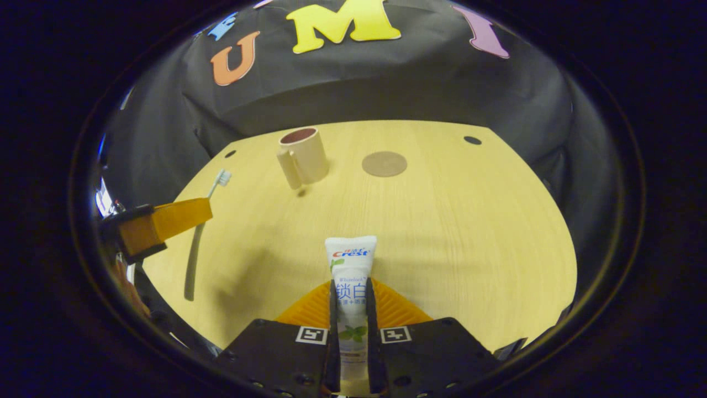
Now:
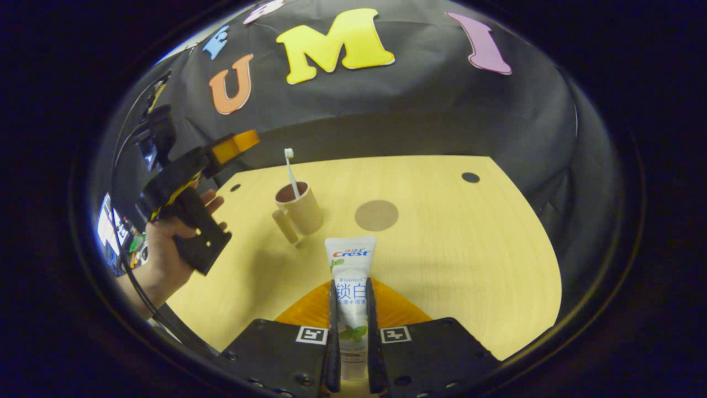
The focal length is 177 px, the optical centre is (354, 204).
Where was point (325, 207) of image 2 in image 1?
[330, 157]
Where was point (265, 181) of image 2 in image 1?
[262, 146]
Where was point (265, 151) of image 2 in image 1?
[264, 116]
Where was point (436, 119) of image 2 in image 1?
[438, 87]
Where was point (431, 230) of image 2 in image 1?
[441, 178]
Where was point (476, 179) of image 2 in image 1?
[478, 142]
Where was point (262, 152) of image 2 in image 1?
[261, 118]
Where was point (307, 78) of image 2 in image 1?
[314, 48]
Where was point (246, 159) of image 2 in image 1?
[243, 127]
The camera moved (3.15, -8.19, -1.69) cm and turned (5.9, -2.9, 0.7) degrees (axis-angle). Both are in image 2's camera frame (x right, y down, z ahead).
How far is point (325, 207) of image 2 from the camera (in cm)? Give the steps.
In image 1: (330, 157)
Lens distortion: too large to triangulate
Estimated depth ≈ 41.4 cm
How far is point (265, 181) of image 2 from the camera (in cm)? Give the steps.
In image 1: (262, 146)
Lens distortion: too large to triangulate
Estimated depth ≈ 57.6 cm
